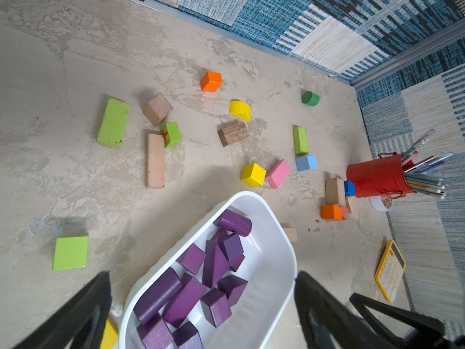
Of the white storage bin at pixel 268,267 and the lime-green block at pixel 71,250, the object with the larger distance to the gripper's fingertips is the white storage bin.
The gripper lines up with the purple cube at pixel 191,259 by moving to the left.
